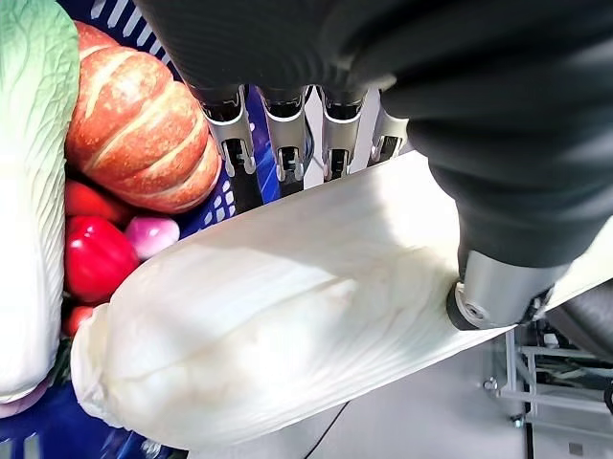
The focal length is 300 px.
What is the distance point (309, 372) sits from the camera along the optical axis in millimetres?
99

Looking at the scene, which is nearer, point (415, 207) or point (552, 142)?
point (552, 142)

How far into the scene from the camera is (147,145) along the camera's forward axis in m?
0.299

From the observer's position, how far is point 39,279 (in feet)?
0.835

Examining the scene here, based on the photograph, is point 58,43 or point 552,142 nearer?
point 552,142

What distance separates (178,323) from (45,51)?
0.260 m

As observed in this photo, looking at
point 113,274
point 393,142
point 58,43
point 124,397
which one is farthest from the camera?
point 113,274

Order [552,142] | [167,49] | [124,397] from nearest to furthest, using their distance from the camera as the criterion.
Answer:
1. [552,142]
2. [167,49]
3. [124,397]

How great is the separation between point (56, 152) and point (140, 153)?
68mm

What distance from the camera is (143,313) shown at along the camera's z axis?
10.3 centimetres

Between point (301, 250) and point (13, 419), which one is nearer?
point (301, 250)

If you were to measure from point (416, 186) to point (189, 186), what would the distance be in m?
0.309

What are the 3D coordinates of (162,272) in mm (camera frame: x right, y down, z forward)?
(-54, 9, 108)

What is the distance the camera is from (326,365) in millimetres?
100

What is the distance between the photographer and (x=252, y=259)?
0.352ft

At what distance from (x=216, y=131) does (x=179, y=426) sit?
0.361ft

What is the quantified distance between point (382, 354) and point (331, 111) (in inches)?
3.73

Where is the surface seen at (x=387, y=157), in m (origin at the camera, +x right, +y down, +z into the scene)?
(0.035, -0.042, 0.140)

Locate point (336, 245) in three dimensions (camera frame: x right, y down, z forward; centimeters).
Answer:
(0.8, 0.0, 10.8)

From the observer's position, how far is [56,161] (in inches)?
9.77

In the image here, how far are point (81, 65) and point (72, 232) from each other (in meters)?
0.159

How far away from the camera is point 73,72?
0.244 meters

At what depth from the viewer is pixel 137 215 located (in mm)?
373
